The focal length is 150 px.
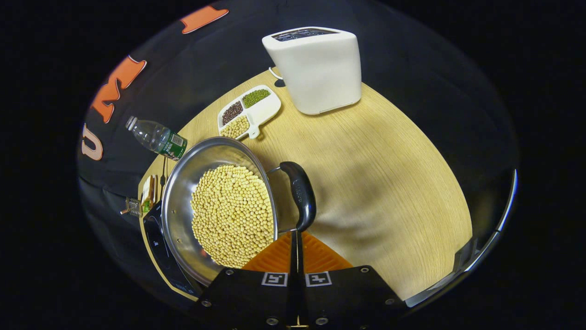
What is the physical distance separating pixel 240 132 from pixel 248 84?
0.280m

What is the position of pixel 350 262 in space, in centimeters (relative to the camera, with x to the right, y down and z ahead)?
(7.7, 14.7, 14.6)

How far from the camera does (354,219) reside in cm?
17.2

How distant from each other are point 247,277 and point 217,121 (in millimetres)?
438

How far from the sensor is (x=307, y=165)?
22.8 cm

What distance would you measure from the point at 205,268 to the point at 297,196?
0.807 ft

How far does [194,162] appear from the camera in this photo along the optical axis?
25.2 cm

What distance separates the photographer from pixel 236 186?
0.792 feet

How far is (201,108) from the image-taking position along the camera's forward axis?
0.513 meters

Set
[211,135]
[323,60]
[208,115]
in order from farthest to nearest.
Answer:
[208,115] > [211,135] > [323,60]

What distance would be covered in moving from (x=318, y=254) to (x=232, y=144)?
0.195m

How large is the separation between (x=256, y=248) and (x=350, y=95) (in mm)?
319

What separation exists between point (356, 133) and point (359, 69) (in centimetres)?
12.6

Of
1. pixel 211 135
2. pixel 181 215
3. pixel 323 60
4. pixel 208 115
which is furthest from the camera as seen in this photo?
pixel 208 115

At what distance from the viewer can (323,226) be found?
18.2 cm

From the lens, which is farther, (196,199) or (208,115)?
(208,115)

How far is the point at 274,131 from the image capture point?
28.1cm

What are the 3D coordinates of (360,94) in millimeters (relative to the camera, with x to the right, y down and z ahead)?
(123, -148, 224)

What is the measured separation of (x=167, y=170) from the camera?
399 millimetres

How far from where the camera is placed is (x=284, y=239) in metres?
0.115

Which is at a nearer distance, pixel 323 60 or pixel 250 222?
pixel 323 60

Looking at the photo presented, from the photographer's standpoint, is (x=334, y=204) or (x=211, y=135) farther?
(x=211, y=135)

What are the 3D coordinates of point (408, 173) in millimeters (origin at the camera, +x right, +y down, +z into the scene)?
(169, 12, 168)
